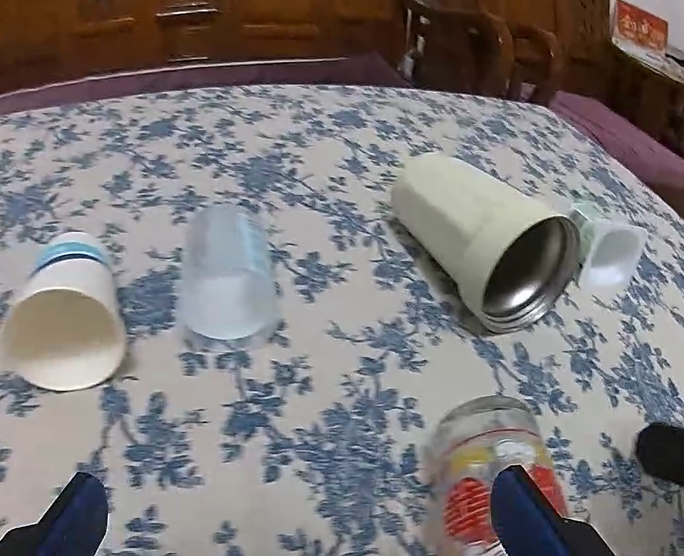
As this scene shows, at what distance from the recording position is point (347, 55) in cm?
128.2

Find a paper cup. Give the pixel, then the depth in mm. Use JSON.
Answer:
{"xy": [65, 323], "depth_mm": 226}

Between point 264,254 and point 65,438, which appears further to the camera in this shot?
point 264,254

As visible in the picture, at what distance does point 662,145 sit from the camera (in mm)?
1169

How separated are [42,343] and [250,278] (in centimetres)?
12.2

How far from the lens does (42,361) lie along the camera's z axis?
229mm

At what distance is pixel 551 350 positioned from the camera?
31.7 centimetres

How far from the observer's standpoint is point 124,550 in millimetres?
178

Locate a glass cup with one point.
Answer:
(483, 473)

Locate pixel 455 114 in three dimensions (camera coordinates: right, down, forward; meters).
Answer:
(0.168, -0.242, 0.673)

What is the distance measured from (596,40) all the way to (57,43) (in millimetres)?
1697

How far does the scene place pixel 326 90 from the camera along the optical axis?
0.685 metres

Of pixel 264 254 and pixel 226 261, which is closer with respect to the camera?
pixel 226 261

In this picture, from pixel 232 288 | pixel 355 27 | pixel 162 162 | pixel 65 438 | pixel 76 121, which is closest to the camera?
pixel 65 438

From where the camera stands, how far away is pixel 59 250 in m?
0.252

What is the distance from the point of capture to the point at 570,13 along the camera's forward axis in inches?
53.22

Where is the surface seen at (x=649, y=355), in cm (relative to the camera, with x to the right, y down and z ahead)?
(24.8, 5.3, 32.8)

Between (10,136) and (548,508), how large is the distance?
67.6 cm

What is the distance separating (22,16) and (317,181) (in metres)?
1.165
